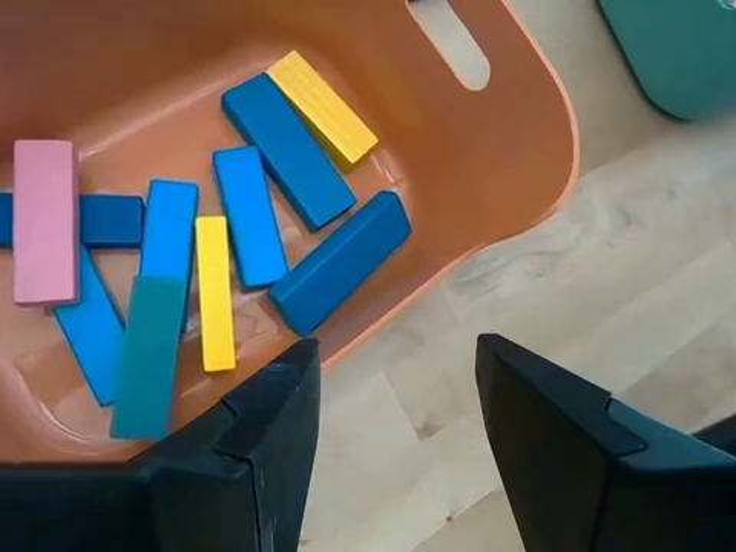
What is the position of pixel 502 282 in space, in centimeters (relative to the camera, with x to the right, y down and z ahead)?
(8.5, 0.4, 31.9)

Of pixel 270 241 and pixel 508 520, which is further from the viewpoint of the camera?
pixel 508 520

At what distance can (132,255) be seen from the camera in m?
0.25

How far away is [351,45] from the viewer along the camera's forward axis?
274 mm

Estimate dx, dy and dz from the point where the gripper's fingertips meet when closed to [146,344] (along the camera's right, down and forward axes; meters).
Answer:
(-0.105, 0.011, 0.109)

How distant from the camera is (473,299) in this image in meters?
0.31

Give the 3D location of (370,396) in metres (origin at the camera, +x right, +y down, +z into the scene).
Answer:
(0.001, 0.067, 0.278)

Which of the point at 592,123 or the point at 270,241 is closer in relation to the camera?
the point at 270,241

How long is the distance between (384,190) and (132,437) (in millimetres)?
177

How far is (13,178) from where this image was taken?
0.23 meters

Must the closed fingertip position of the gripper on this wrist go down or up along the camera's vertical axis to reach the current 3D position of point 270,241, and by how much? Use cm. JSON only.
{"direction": "up", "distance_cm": 3.8}

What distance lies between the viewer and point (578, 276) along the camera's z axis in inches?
13.38

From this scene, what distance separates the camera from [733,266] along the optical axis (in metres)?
0.39

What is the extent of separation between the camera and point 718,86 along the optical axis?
0.35 m

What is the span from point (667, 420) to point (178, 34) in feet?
1.25

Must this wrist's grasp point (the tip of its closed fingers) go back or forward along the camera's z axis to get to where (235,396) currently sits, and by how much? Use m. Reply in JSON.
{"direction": "back", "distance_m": 0.034}

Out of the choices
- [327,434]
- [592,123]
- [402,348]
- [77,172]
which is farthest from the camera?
[592,123]

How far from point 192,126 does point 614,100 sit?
0.31 metres

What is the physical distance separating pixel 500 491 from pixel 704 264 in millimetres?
236

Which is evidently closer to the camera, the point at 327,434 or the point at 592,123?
the point at 327,434

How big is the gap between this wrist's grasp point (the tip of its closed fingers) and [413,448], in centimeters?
18.9

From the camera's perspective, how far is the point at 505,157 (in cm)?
23.0

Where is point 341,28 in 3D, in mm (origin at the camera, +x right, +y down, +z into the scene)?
(-15, -135, 270)

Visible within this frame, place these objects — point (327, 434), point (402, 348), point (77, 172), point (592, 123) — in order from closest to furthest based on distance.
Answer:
1. point (77, 172)
2. point (327, 434)
3. point (402, 348)
4. point (592, 123)

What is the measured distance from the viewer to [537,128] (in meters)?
0.21

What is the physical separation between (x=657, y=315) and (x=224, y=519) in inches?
14.77

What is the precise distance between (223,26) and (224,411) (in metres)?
0.25
